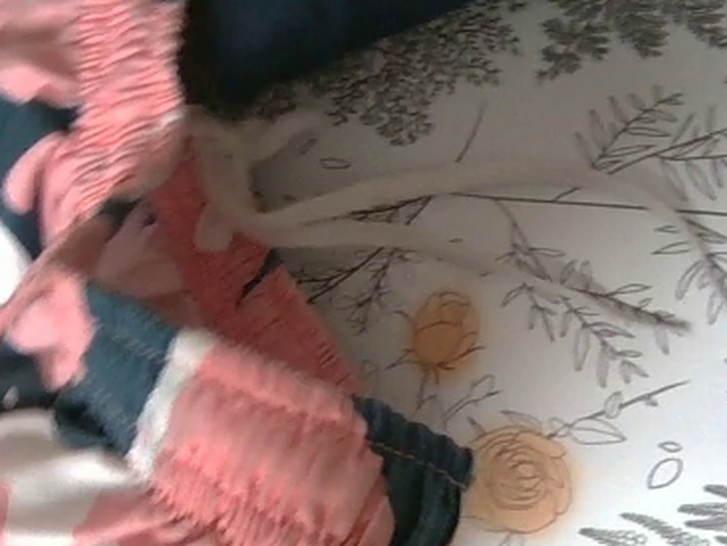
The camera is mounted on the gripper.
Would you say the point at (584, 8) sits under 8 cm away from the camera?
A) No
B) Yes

A)

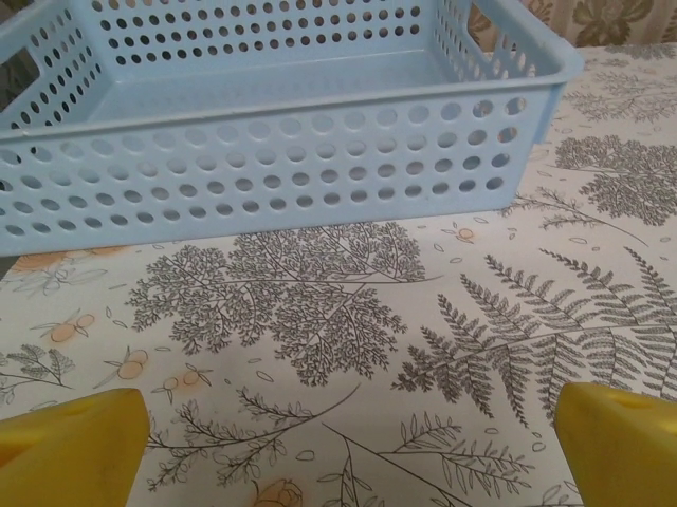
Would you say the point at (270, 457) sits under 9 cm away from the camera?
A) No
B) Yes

A)

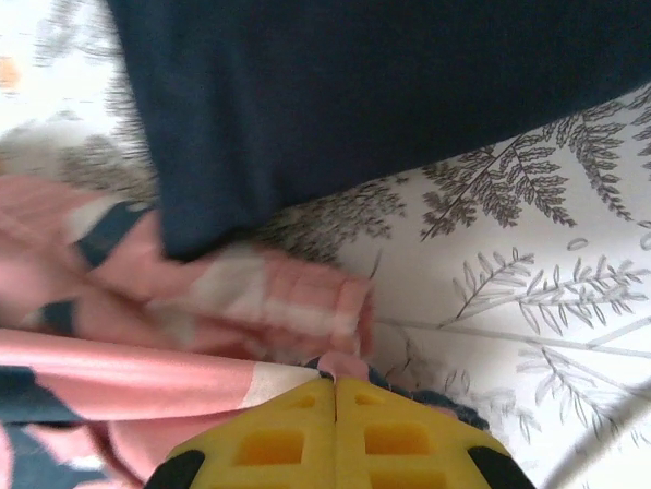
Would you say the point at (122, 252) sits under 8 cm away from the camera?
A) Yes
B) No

B)

